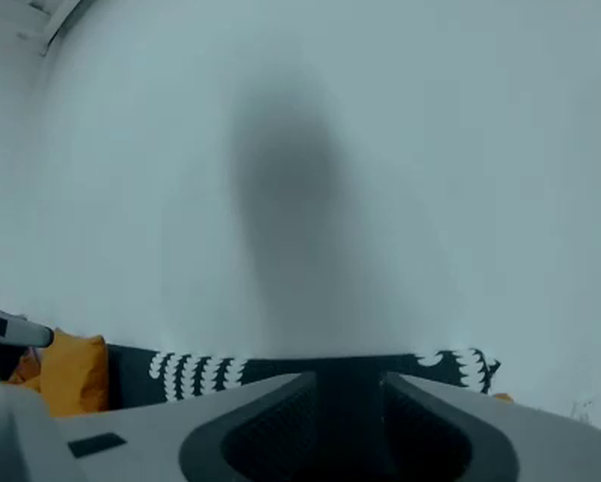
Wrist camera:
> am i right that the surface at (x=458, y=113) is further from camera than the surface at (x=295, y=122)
No
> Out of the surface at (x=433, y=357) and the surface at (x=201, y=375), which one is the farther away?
surface at (x=201, y=375)
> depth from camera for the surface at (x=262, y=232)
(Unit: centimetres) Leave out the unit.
41.4
